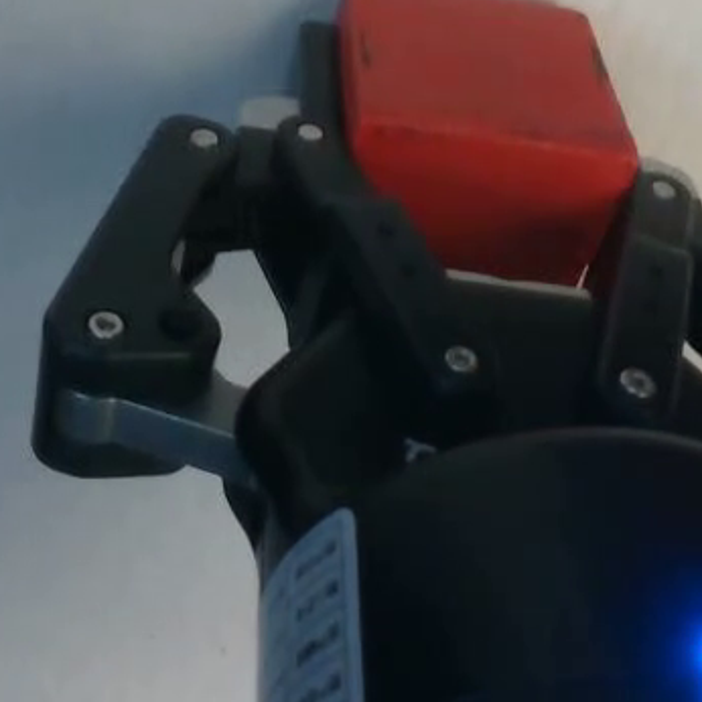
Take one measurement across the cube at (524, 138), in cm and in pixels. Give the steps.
True span: about 5.1 cm
Endpoints: (344, 110), (638, 157)
Span in pixels = sqrt((638 - 344)^2 + (157 - 110)^2) = 298 px
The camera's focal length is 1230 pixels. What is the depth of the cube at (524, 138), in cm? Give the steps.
Distance from the camera = focal length * true span / span in pixels = 1230 * 5.1 / 298 = 21.1 cm
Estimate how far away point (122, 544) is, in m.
0.38
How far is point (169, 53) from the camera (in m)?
0.26
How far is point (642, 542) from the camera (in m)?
0.11
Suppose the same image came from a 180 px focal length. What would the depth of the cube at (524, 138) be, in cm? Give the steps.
Distance from the camera = focal length * true span / span in pixels = 180 * 5.1 / 298 = 3.1 cm
